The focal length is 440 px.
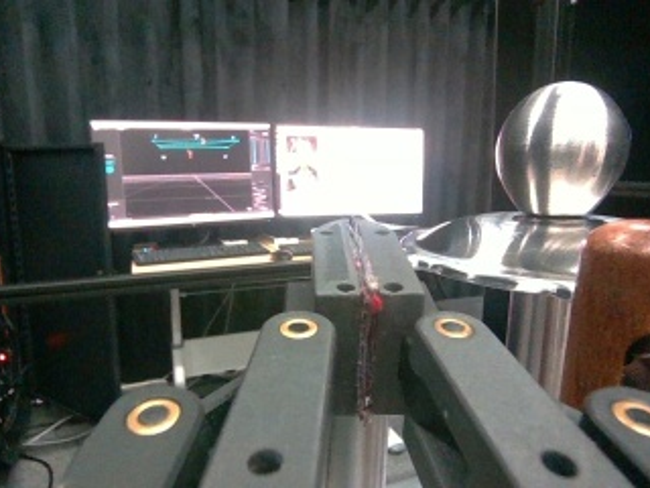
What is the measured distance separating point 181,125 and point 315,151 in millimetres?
483

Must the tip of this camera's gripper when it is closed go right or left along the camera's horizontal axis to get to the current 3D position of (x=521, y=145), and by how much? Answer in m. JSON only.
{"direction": "right", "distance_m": 0.047}

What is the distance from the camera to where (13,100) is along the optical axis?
5.086 ft

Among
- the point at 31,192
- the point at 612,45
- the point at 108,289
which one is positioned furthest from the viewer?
the point at 31,192

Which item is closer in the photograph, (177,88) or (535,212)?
(535,212)

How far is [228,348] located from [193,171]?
66.1cm

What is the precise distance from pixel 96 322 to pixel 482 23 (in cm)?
230.2

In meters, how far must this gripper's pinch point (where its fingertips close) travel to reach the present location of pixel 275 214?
1.50

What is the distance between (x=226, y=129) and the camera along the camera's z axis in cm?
148.1

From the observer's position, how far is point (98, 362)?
1.48 meters

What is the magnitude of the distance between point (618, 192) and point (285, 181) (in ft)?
3.34

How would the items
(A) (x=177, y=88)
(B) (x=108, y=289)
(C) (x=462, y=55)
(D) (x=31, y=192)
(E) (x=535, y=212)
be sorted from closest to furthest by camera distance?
(E) (x=535, y=212) < (B) (x=108, y=289) < (D) (x=31, y=192) < (A) (x=177, y=88) < (C) (x=462, y=55)

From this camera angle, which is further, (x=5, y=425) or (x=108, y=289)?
(x=5, y=425)

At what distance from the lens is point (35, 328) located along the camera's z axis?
5.492 ft

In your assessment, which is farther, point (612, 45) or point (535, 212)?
point (612, 45)

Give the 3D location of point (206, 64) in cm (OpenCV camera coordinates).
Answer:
(-49.2, -74.3, 179.0)

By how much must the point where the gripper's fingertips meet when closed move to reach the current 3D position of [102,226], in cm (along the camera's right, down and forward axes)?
(-70.3, -6.1, 123.3)

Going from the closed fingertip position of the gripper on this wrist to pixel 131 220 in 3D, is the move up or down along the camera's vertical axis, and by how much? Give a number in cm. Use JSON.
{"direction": "up", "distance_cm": 8.2}

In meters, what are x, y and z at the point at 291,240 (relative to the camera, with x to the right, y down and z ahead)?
(-0.124, -0.011, 1.600)

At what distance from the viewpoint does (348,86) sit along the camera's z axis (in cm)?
205.7

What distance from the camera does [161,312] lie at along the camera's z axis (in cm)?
194.5

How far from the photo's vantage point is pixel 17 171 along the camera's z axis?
1.54 meters

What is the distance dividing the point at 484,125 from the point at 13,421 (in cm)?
251.1

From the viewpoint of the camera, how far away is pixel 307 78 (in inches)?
77.65

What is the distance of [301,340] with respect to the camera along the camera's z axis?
0.07 metres

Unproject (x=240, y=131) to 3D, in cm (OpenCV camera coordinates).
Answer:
(-29.1, -38.8, 150.3)

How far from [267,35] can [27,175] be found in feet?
3.61
